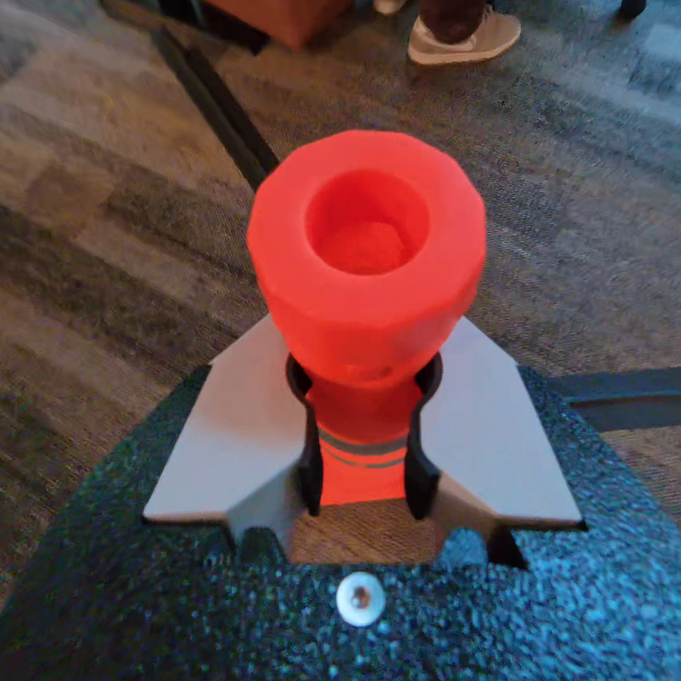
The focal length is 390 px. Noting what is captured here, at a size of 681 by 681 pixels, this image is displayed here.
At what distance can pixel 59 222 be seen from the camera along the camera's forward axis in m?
0.997

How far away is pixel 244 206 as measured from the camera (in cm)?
96.1

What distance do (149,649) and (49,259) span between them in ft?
3.806

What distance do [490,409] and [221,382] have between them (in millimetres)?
60

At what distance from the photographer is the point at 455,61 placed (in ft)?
3.269

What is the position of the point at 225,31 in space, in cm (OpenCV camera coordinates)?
(-31.4, -85.5, 108.4)

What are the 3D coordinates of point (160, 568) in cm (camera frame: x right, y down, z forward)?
(-2.5, 3.3, 5.9)

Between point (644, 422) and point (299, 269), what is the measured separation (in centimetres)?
92.9

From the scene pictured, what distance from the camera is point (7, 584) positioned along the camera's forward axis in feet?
2.604

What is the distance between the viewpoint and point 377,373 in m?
0.082

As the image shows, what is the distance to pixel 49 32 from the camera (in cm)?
117.1

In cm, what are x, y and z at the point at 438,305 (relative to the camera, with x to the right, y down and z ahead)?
(1.7, -0.6, 6.7)

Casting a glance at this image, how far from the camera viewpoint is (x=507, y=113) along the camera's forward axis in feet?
3.139

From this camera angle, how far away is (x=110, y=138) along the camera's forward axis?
1.050m

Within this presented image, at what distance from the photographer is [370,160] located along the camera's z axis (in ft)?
0.250

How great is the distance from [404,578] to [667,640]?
0.034m
